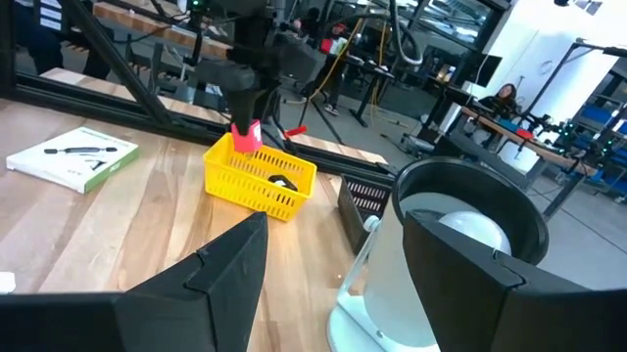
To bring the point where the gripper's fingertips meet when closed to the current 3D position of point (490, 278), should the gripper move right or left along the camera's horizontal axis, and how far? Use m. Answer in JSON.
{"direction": "right", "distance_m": 0.025}

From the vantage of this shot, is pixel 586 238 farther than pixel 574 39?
No

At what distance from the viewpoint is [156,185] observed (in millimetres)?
413

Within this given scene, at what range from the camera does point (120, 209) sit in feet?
1.16

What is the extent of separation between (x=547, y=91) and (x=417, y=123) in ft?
5.26

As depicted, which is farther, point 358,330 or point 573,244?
point 573,244

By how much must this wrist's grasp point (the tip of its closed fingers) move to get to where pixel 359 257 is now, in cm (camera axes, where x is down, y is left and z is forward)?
(6.4, -3.6, 20.9)

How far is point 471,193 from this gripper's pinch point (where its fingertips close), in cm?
19.4

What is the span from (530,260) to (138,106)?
0.57 meters

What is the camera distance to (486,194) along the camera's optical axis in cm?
25.3

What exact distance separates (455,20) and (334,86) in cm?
192.2

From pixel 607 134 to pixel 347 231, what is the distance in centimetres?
374.8

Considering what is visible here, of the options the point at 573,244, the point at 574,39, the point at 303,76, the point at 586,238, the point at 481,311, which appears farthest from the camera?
the point at 574,39

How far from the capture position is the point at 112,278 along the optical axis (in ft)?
0.92

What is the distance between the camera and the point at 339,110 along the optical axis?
4.50m

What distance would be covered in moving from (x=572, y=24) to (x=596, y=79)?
2.390 ft

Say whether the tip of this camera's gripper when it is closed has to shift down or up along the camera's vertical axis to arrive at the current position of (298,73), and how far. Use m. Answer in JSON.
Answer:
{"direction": "up", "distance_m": 0.131}

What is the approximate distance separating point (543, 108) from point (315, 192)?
177.69 inches

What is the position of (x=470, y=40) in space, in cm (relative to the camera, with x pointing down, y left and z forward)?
(-185.5, -219.0, 436.0)

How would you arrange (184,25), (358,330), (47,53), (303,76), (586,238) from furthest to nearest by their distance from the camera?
(586,238), (47,53), (184,25), (303,76), (358,330)

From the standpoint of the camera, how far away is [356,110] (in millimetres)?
4661

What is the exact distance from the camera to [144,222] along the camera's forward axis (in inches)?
13.78

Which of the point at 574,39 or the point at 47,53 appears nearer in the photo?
the point at 47,53

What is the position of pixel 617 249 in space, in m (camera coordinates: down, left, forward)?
(0.699, -2.840, 2.931)

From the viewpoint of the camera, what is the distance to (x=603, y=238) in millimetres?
3105

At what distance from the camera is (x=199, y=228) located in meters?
0.38

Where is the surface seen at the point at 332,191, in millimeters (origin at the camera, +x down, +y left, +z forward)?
(30, -38, 586)
